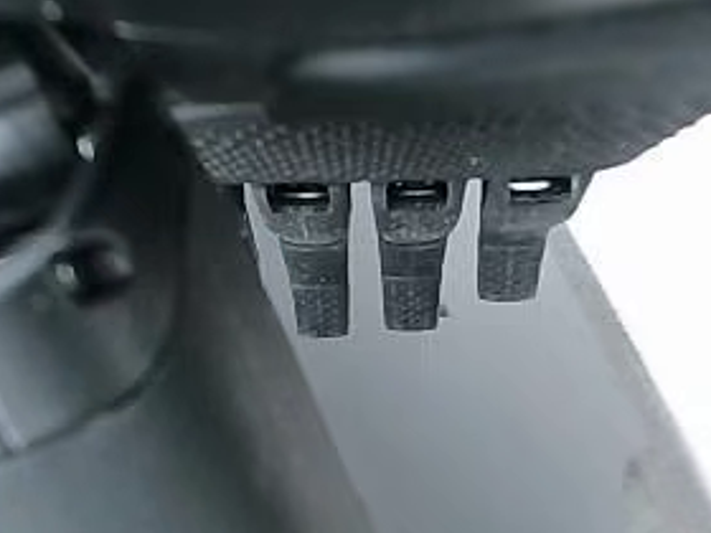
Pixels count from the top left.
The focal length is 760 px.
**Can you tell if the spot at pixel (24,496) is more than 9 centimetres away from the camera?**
no

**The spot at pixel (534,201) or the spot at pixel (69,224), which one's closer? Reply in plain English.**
Closer: the spot at pixel (69,224)

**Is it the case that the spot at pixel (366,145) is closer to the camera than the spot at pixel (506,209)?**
yes

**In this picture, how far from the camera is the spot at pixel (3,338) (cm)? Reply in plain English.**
Looks like 5 centimetres.

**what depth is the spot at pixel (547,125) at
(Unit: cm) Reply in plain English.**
It's about 7 centimetres away.

